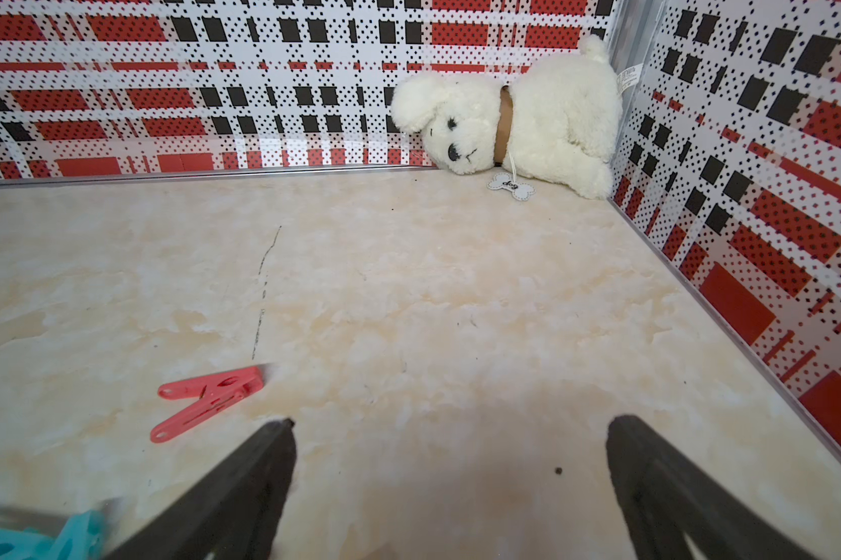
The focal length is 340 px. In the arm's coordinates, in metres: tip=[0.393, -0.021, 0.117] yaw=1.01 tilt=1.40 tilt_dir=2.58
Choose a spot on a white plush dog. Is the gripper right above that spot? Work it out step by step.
White plush dog: at (515, 122)
Where the gripper would land: below the image
Offset right in the image ≈ 0.077 m
Offset up in the image ≈ 0.365 m
Image right, in the arm's axes = (cos(yaw), sin(yaw)) = (cos(1.01), sin(1.01)) = (0.532, 0.847)
Image up, in the arm's axes = (-sin(yaw), cos(yaw)) = (-0.847, 0.532)
Move = offset right * image right + offset up * image up = 0.077 * (0.532, 0.847) + 0.365 * (-0.847, 0.532) = (-0.268, 0.259) m
Target = tip + move = (0.393, -0.021) + (-0.268, 0.259) = (0.125, 0.238) m
Distance to move = sqrt((-0.268)^2 + 0.259^2) = 0.373 m
Lined up (within 0.02 m)? 0.373 >= 0.02, so no
